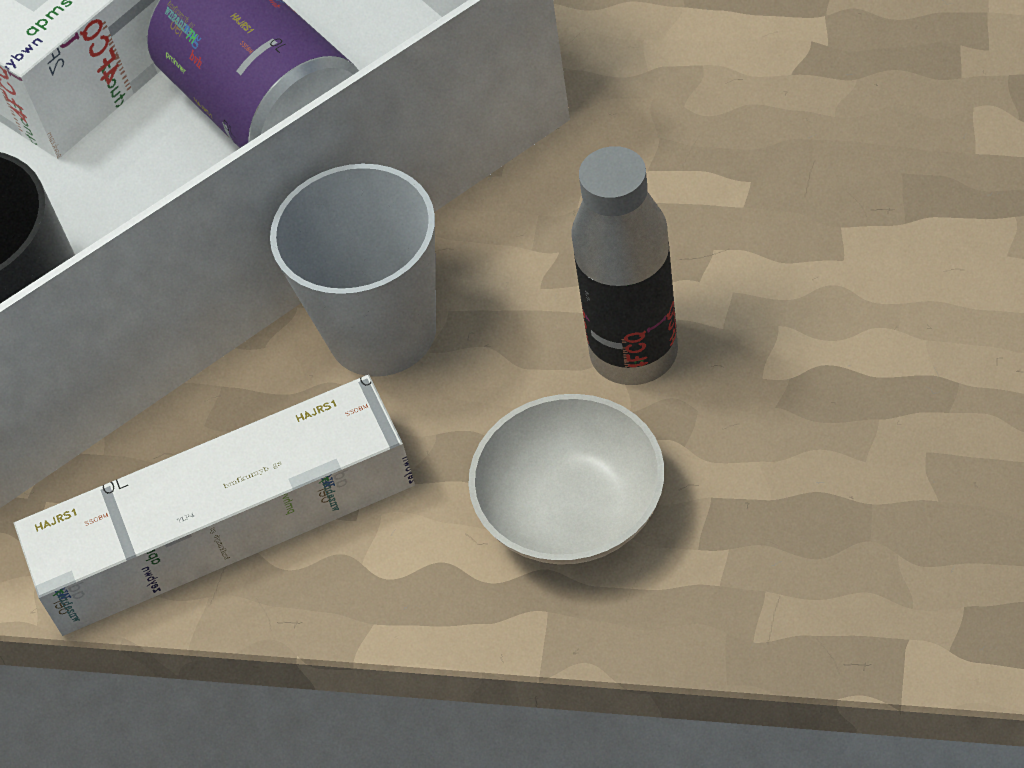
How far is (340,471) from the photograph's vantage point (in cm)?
95.6

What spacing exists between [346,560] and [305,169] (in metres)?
0.192

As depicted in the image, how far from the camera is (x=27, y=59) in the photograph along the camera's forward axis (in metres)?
1.091

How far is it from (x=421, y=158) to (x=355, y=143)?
5.1 centimetres

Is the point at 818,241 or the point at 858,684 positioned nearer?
the point at 858,684

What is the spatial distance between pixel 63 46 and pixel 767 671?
1.660 feet

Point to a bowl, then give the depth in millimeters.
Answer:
(566,478), 977 millimeters

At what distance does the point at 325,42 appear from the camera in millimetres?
1082

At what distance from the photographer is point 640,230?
92.5cm

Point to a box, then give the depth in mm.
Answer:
(213, 505), 951 mm

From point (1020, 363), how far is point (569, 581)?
245mm

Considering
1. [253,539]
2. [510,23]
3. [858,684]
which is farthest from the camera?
[510,23]

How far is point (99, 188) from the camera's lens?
112.3 centimetres

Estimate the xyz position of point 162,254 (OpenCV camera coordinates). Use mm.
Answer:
(-166, -62, 972)

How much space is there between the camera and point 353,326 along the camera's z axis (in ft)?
3.228

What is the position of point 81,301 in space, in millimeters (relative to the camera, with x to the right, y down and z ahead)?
(-201, -39, 957)

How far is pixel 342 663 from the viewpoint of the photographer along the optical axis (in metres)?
0.940

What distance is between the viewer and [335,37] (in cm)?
116.8

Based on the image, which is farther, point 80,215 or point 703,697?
point 80,215
